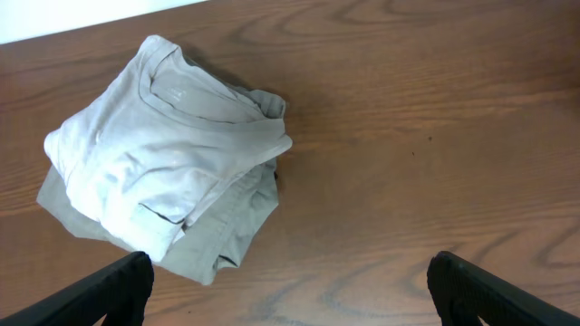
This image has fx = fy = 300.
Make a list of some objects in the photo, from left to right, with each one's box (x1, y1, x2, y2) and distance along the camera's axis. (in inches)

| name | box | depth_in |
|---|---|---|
| gray cloth | [37, 159, 278, 285] | 13.6 |
| white cloth | [44, 36, 292, 262] | 12.2 |

